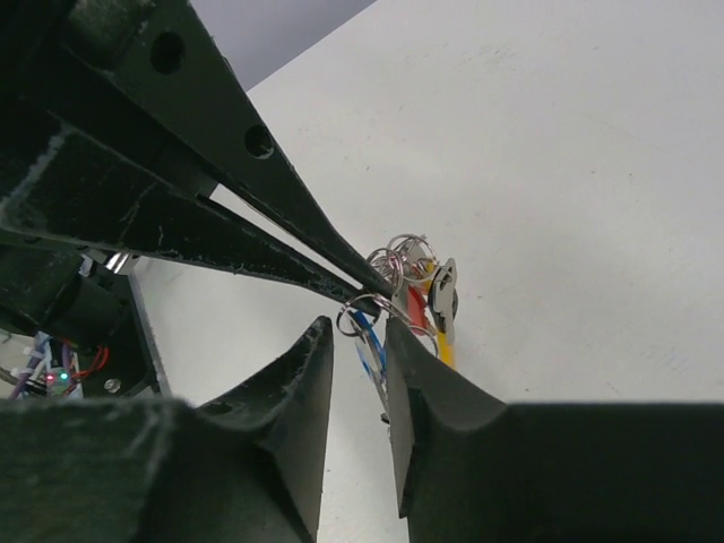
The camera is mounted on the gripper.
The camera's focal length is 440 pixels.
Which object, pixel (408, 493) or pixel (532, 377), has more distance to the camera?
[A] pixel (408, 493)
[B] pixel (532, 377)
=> [B] pixel (532, 377)
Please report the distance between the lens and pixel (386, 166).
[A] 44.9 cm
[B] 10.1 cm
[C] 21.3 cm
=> [A] 44.9 cm
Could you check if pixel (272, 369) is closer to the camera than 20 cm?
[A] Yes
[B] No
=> [A] Yes
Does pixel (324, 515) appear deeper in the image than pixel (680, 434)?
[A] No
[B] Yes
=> [B] Yes
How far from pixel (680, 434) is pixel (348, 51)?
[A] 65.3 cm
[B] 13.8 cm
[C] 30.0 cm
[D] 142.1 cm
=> [A] 65.3 cm
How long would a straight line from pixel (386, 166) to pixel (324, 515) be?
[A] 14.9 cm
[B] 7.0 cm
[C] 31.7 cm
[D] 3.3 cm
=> [C] 31.7 cm
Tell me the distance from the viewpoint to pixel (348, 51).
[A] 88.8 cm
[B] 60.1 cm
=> [B] 60.1 cm
